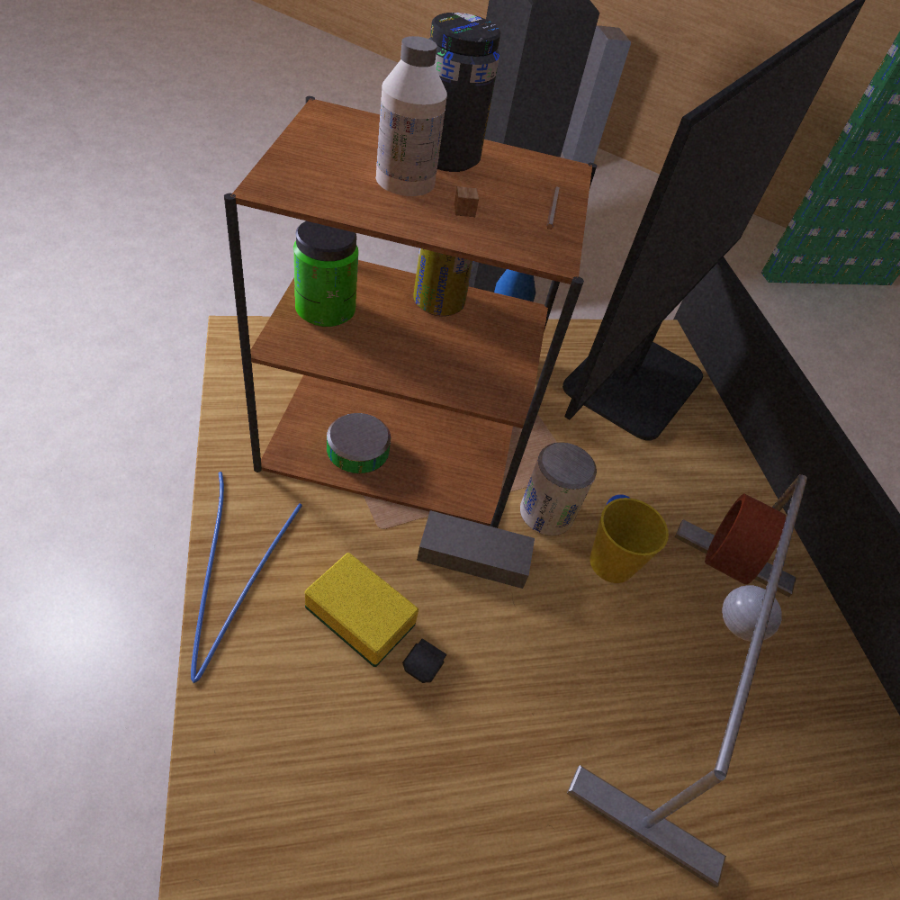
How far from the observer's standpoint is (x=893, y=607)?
2.710 ft

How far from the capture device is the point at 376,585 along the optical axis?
0.790m

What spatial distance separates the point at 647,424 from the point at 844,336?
6.425 feet

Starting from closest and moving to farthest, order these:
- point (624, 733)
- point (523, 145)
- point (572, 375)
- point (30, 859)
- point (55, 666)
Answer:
1. point (624, 733)
2. point (572, 375)
3. point (30, 859)
4. point (55, 666)
5. point (523, 145)

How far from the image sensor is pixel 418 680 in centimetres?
76.3

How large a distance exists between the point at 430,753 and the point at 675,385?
2.321ft

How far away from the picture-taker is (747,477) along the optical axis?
103.8cm

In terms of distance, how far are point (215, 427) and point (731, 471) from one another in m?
0.750

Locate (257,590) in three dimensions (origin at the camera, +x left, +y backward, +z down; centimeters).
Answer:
(22.3, -80.6, 16.3)

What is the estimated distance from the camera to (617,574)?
2.827ft

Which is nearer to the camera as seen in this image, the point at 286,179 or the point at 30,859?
the point at 286,179

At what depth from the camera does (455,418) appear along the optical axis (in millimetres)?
1020

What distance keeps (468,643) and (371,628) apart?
12.0 centimetres

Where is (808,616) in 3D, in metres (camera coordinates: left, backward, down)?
(-0.461, -0.893, 0.214)

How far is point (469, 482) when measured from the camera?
946 mm

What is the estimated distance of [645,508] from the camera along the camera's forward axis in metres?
0.864

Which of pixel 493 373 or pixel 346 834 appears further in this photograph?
pixel 493 373
